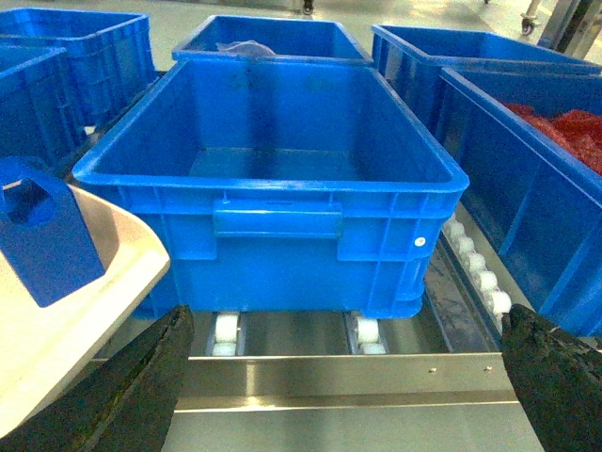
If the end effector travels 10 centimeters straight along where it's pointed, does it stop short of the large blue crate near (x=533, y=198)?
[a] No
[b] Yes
b
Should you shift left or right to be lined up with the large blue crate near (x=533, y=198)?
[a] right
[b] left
a
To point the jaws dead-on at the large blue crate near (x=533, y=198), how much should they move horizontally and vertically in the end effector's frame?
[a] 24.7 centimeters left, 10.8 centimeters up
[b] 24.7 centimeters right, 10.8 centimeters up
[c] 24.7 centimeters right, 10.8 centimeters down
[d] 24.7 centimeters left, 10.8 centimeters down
c
